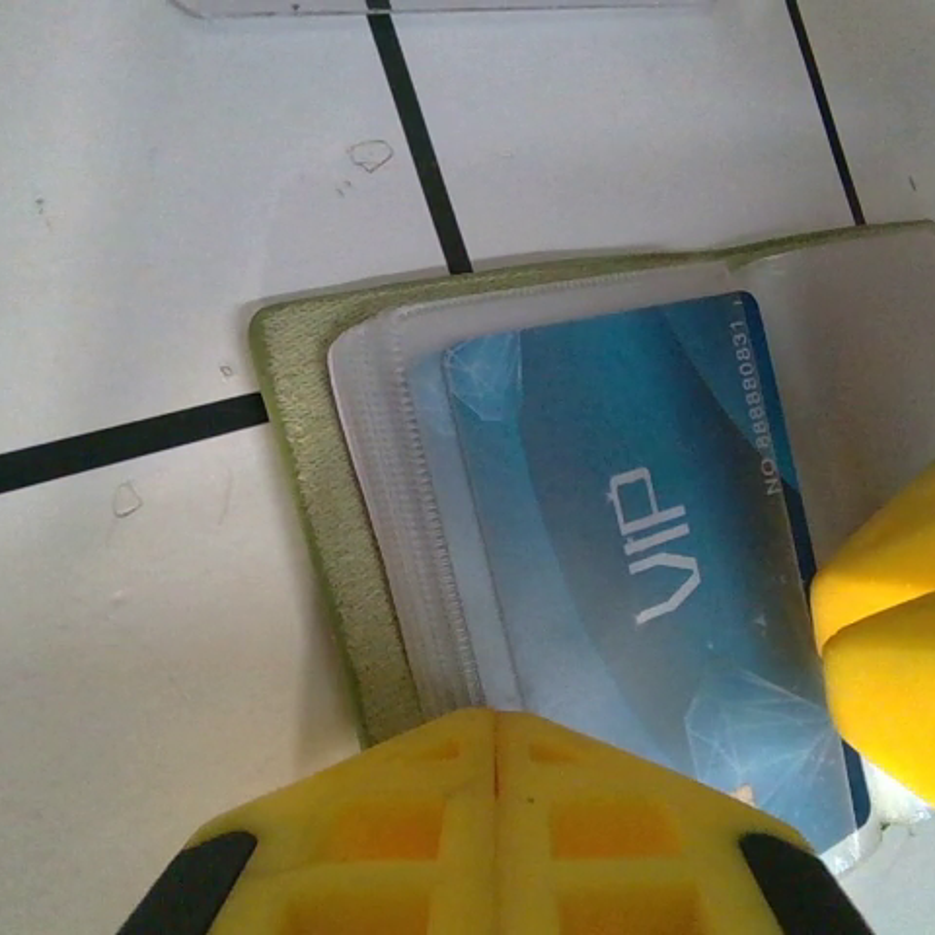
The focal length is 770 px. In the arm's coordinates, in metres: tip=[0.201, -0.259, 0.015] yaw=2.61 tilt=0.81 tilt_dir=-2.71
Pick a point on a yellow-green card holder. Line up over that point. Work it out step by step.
Yellow-green card holder: pixel (308, 487)
Going straight down, the gripper lands at: (457, 743)
Offset right in the image ≈ -0.021 m
Offset up in the image ≈ 0.033 m
Image right, in the arm's axes = (cos(yaw), sin(yaw)) = (cos(2.61), sin(2.61)) = (-0.862, 0.507)
Image up, in the arm's axes = (-sin(yaw), cos(yaw)) = (-0.507, -0.862)
Move = offset right · image right + offset up · image up = -0.021 · (-0.862, 0.507) + 0.033 · (-0.507, -0.862) = (0.001, -0.039) m
Goal = tip + move = (0.201, -0.259) + (0.001, -0.039) = (0.202, -0.298) m
Length of the move = √(0.001² + (-0.039)²) = 0.039 m
Lined up before moving (within 0.02 m)? 0.039 ≥ 0.02, so no
